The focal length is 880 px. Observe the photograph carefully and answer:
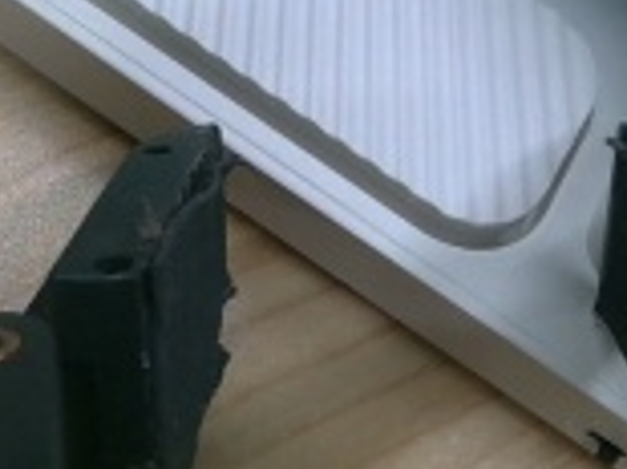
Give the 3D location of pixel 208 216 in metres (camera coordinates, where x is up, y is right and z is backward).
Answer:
(0.002, -0.010, -0.084)

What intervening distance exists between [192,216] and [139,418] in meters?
0.018

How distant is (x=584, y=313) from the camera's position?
0.329ft

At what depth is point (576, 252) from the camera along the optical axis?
0.104 meters

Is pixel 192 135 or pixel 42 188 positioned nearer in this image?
pixel 192 135

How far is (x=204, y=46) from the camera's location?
0.354ft

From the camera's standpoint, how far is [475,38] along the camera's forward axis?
0.387 feet

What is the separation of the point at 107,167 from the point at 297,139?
2.7 cm

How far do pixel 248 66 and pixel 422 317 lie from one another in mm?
39

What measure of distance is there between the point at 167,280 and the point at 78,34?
1.91 inches

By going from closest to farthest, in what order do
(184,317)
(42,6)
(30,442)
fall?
(30,442) < (184,317) < (42,6)

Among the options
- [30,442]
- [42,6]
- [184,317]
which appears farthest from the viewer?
[42,6]

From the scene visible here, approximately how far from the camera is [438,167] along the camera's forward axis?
11.0cm

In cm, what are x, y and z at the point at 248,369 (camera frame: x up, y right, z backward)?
(-1.7, -0.8, -11.4)

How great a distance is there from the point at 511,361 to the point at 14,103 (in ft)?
0.241

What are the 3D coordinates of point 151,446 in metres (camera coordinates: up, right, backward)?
(-0.017, -0.013, -0.073)

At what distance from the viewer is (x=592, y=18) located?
0.393 ft

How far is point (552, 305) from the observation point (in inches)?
4.09

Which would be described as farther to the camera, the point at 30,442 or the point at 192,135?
the point at 192,135

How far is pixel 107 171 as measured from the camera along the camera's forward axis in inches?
4.65

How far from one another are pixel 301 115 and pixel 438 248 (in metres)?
0.024

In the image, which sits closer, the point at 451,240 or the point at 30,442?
the point at 30,442

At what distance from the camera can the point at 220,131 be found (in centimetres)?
10.2
